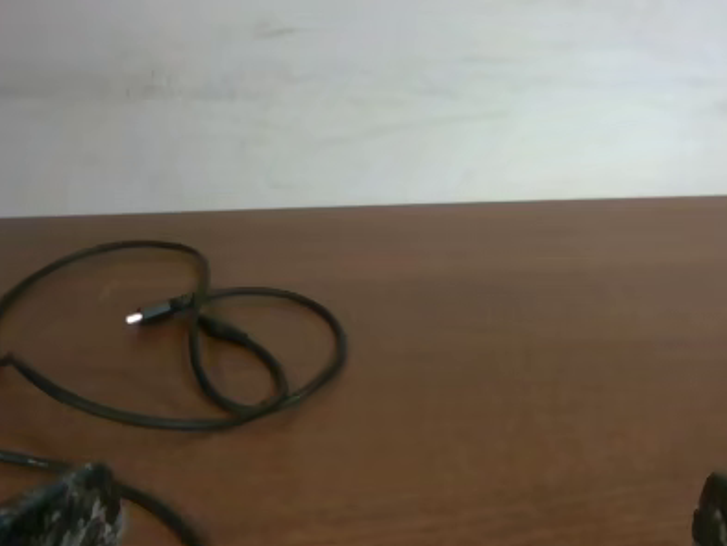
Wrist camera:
**Which has the larger distance to the camera, the spot at pixel <465, 345> or the spot at pixel <322, 169>?**
spot at pixel <322, 169>

**camera to the spot at pixel <389, 213> distance pls
Report lengths in inches.**
24.2

**Is it the case that the spot at pixel <443, 274> lies farther from the camera than the spot at pixel <283, 348>? Return a boolean.**
True

**So how far away from us is the spot at pixel <707, 234> in this picture, in inches?**
21.8

**What's the distance to the spot at pixel <184, 223> from the camera position, in inches?**
23.7

